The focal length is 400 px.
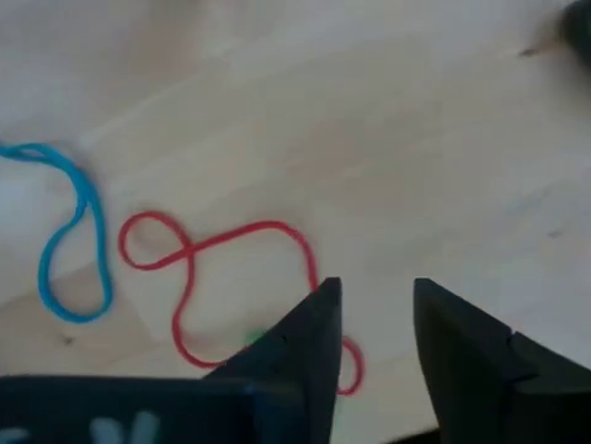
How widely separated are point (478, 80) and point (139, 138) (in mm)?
129

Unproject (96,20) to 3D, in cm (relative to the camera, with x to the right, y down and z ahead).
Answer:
(-7.2, -7.3, 15.1)

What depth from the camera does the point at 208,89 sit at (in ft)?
0.499

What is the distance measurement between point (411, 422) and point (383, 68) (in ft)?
0.510

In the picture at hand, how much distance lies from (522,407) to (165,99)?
0.491ft

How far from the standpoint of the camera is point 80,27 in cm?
15.3

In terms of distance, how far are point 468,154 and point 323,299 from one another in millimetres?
91

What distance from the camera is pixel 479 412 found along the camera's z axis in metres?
0.064

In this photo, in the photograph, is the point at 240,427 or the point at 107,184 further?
the point at 107,184

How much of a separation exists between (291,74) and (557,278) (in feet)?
0.433

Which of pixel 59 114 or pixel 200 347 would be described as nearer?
pixel 59 114

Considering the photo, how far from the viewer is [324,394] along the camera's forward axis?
0.074 m

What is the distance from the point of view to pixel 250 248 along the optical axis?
0.167 metres

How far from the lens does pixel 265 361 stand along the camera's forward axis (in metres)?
0.062

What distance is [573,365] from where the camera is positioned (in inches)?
2.26

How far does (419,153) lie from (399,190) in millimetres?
16

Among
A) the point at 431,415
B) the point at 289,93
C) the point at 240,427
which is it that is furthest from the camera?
the point at 431,415

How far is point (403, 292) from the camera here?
0.536 feet

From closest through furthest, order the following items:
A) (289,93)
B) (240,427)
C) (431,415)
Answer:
(240,427) < (289,93) < (431,415)

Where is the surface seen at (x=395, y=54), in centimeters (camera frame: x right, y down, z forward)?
(3.6, -5.9, 13.9)

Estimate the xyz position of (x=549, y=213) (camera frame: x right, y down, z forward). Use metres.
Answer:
(0.098, -0.003, 0.146)

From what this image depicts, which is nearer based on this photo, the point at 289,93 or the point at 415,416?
the point at 289,93

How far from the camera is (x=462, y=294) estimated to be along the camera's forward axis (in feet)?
0.524
